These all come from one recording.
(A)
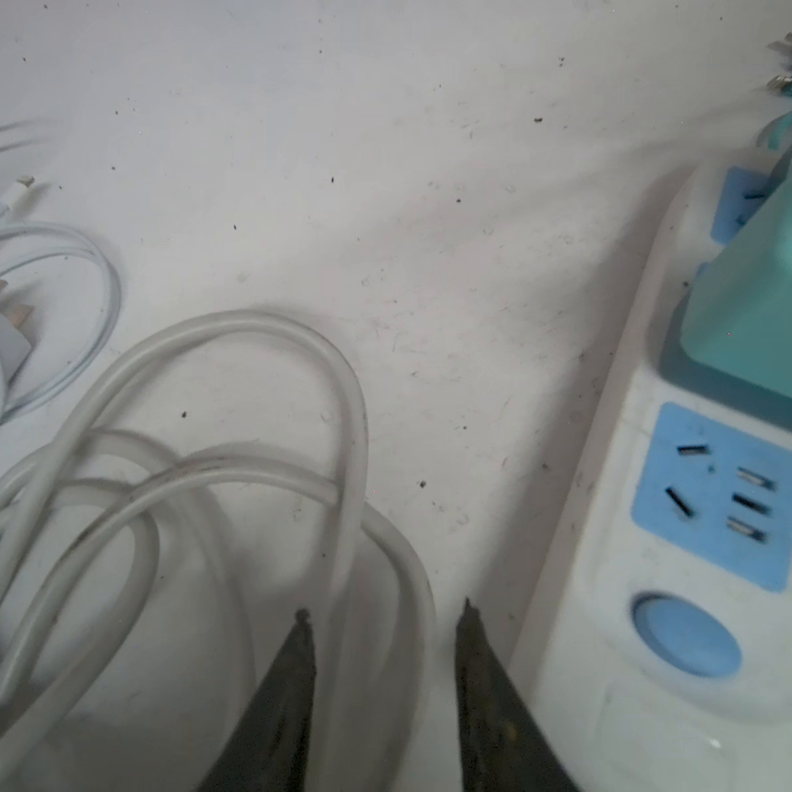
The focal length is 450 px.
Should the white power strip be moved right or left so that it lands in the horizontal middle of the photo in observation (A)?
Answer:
left
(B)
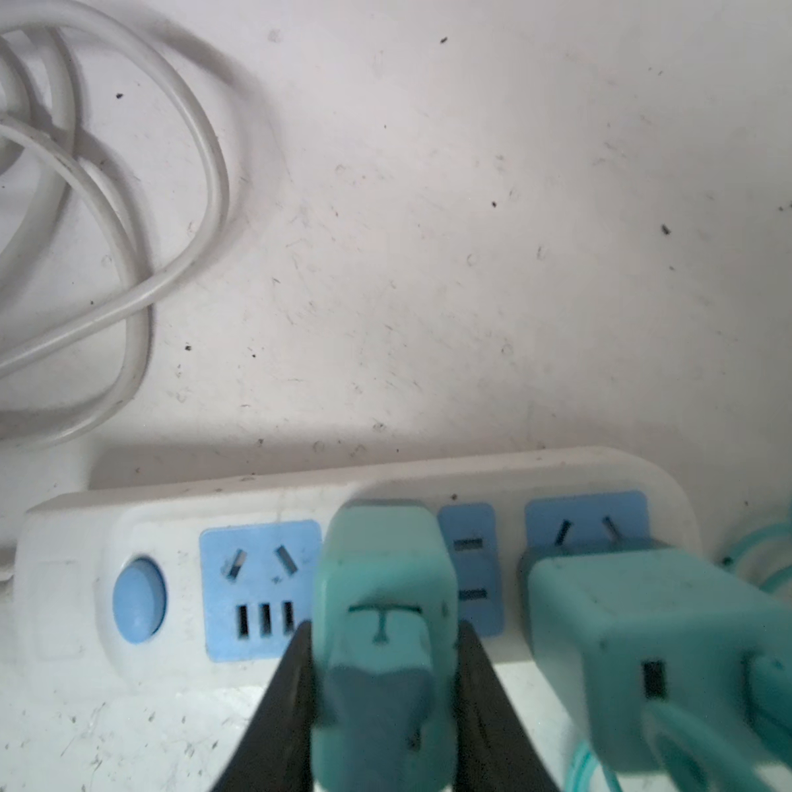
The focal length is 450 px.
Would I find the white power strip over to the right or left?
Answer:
left
